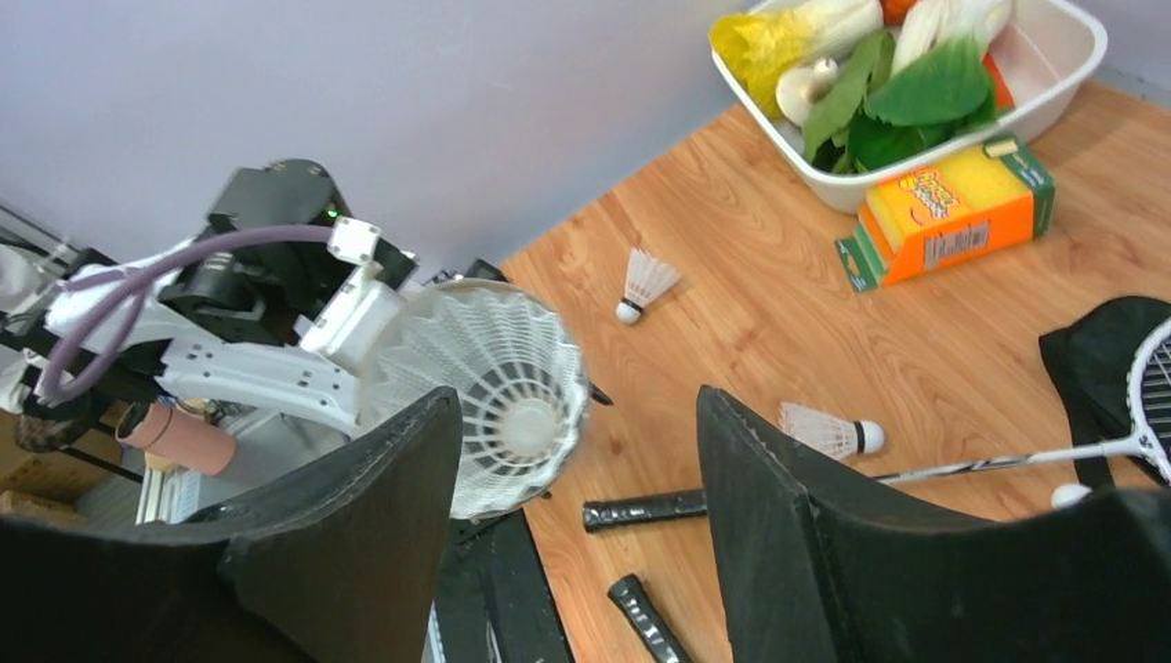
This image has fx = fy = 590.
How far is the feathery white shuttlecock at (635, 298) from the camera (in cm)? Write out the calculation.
Physical size ≈ 7.9 cm
Opposite edges: (623, 322), (658, 259)
Size in the image = sqrt((658 - 623)^2 + (322 - 259)^2) = 72 px
Depth = focal length * physical size / size in the image = 590 * 7.9 / 72 = 64.7 cm
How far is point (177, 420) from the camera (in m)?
0.81
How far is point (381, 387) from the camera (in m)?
0.17
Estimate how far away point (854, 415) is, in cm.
51.0
